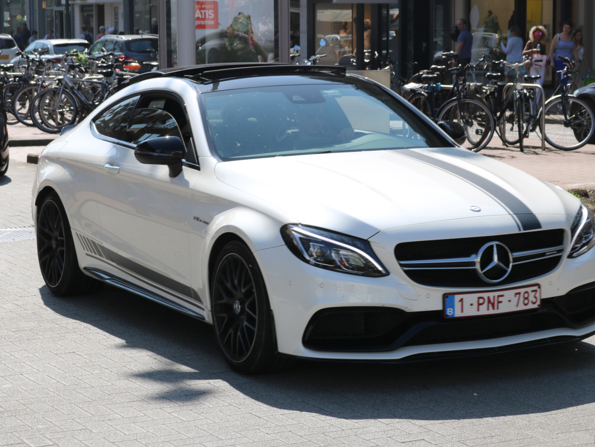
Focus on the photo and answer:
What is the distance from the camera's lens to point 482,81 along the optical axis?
26493 mm

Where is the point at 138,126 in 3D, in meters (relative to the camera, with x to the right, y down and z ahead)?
(-0.96, -0.59, 6.24)

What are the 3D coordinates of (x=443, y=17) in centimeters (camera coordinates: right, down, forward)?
(417, -589, 2928)

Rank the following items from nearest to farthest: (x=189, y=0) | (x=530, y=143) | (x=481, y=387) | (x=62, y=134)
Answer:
(x=481, y=387)
(x=62, y=134)
(x=189, y=0)
(x=530, y=143)

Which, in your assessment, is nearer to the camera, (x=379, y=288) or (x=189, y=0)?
(x=379, y=288)

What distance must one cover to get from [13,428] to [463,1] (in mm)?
26030

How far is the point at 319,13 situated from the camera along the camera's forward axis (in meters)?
35.6

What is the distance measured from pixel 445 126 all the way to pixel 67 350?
9.08ft

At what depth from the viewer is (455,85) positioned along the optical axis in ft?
48.4

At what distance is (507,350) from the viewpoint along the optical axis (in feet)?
15.3

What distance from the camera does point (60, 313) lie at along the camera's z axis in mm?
6486

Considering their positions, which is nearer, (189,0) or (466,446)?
(466,446)

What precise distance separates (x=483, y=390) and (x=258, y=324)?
3.54 ft

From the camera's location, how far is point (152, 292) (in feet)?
19.1

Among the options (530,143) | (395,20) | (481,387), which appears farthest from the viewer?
(395,20)

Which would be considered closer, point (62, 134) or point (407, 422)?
point (407, 422)

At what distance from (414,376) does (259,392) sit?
2.51ft

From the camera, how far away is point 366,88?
20.7 feet

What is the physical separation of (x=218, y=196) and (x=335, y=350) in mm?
1035

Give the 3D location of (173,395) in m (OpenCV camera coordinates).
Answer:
(-0.57, 0.79, 4.72)

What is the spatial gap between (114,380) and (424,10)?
26148 mm

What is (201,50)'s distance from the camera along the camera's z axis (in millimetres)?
12991

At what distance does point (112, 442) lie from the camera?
4.09 meters
